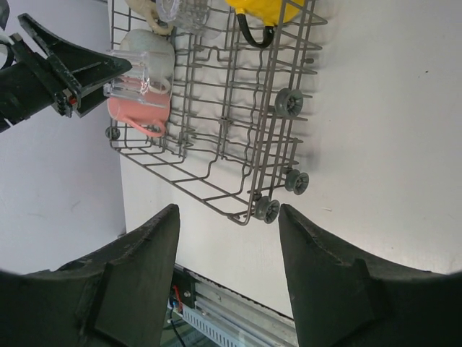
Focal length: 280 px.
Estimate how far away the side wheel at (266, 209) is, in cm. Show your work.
Physical size ≈ 2.3 cm
Endpoints: (262, 220), (270, 201)
Size in the image = √((270 - 262)² + (220 - 201)²) = 21 px
Distance = focal length · physical size / size in the image = 280 · 2.3 / 21 = 30.7 cm
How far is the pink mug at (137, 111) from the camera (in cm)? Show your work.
Physical size ≈ 11.7 cm
Endpoints: (108, 107), (168, 116)
Size in the image = √((168 - 108)² + (116 - 107)²) = 61 px
Distance = focal length · physical size / size in the image = 280 · 11.7 / 61 = 53.7 cm
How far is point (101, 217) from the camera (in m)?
0.86
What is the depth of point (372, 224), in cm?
32.9
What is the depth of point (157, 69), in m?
0.54
